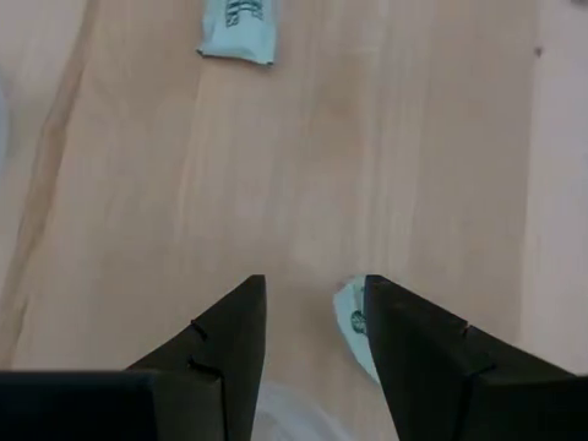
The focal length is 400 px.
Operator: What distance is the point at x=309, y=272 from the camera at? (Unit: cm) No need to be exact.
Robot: 15 centimeters from the camera.
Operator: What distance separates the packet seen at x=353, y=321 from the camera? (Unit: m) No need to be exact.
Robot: Around 0.15 meters.
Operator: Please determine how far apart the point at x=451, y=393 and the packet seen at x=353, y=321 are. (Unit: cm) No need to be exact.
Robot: 9 centimeters
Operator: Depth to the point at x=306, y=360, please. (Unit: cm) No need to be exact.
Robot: The depth is 15 centimeters.
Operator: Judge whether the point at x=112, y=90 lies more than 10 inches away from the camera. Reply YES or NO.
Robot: NO
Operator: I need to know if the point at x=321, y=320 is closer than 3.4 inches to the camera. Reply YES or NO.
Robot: NO
